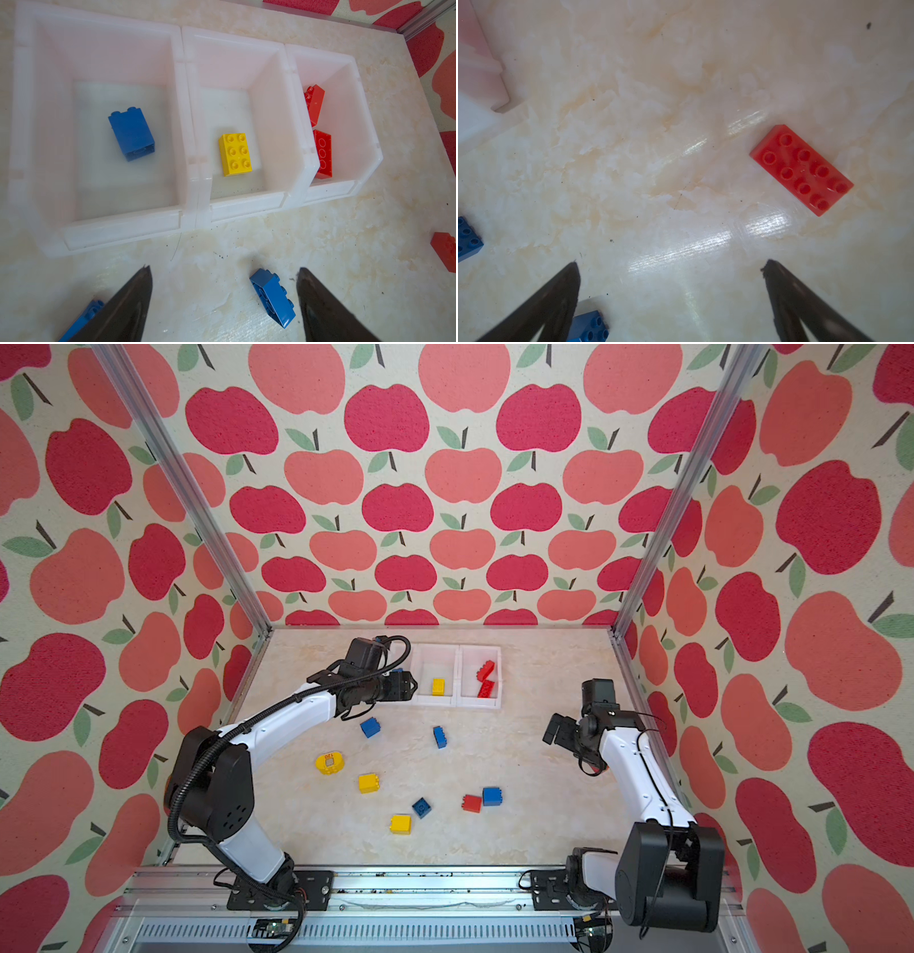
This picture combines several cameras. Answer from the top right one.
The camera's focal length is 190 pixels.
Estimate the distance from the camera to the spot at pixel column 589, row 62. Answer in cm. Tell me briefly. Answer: Maybe 17.4 centimeters.
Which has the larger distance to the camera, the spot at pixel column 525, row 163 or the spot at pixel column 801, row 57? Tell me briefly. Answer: The spot at pixel column 525, row 163 is further.
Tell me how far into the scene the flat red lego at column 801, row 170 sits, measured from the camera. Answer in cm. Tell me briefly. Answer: Roughly 14.9 centimeters.
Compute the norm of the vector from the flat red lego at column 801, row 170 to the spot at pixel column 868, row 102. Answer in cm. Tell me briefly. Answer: Estimated: 6.9 centimeters.
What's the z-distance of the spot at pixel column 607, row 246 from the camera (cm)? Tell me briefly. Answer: It's about 20.8 centimeters away.
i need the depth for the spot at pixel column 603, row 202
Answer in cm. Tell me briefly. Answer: Maybe 19.9 centimeters.
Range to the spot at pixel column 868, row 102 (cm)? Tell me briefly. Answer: It's 15.1 centimeters away.
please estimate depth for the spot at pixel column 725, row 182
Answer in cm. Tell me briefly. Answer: 17.7 centimeters.
